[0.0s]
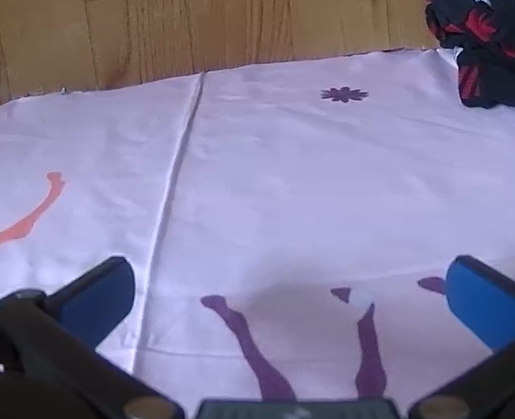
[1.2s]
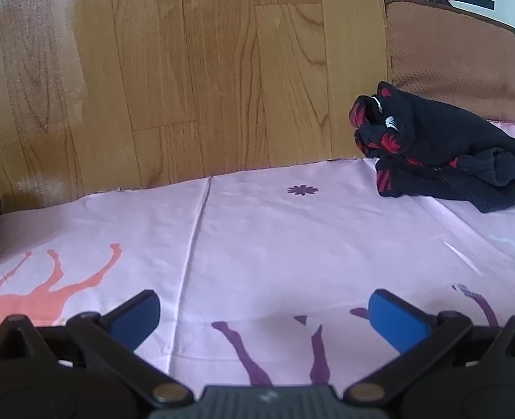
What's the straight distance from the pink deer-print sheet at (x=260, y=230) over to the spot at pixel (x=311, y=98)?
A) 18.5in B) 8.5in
B)
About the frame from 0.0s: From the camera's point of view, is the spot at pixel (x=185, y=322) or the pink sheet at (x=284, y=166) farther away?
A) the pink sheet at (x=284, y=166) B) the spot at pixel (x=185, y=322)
A)
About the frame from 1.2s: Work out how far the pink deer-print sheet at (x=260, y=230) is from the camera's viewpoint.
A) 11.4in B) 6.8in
A)
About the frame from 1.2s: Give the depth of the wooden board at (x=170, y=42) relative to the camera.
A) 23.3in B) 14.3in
B)
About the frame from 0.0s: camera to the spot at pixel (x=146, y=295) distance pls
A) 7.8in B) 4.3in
A)
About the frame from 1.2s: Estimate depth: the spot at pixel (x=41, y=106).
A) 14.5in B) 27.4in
A)
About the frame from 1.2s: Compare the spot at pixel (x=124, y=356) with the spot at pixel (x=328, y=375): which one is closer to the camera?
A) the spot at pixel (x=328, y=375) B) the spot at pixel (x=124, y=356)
B)
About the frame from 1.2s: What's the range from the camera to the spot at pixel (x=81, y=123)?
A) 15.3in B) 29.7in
A)
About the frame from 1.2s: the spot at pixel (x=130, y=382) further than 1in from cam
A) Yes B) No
A)
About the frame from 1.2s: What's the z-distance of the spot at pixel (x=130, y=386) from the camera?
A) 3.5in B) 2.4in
B)
